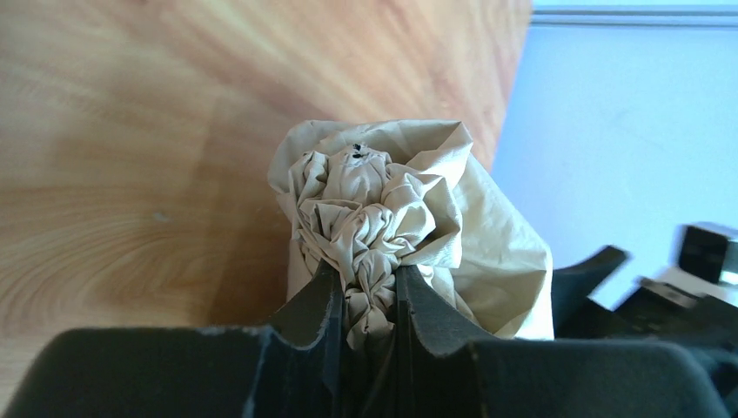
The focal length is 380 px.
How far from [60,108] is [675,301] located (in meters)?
0.379

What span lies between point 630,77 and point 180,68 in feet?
2.732

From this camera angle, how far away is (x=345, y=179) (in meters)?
0.121

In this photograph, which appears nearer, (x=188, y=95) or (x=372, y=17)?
(x=188, y=95)

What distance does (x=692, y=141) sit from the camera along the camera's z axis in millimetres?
656

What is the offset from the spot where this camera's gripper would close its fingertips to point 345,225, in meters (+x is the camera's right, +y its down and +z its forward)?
(-0.008, -0.014, -0.036)

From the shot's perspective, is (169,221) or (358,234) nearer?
(358,234)

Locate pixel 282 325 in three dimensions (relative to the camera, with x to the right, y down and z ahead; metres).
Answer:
(-0.019, 0.023, 0.077)

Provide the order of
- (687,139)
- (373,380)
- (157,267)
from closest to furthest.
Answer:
(373,380), (157,267), (687,139)

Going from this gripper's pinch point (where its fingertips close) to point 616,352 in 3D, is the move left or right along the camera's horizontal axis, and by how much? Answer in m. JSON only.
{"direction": "right", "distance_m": 0.023}

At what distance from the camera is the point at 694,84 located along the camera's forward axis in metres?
0.669

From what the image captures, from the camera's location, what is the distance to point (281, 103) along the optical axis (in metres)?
0.186

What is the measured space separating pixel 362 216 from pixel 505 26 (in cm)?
57.8

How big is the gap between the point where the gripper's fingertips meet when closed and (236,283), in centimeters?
7.9

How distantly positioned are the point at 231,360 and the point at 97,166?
0.119 metres

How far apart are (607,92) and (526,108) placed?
0.489 feet

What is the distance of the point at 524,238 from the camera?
15.4cm

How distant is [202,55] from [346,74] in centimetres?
10.3

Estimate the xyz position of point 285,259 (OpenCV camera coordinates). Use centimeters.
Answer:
(-5.2, 2.7, 21.7)

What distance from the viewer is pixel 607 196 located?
0.698 meters

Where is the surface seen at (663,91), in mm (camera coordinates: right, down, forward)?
(532, -224, 688)

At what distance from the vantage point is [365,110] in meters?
0.260

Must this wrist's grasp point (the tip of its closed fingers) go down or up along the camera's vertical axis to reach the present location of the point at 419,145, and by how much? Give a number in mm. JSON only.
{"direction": "up", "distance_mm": 45}

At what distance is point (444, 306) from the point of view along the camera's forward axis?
9.1 cm

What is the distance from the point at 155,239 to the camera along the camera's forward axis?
142 mm

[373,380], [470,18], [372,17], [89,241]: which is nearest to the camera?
[373,380]
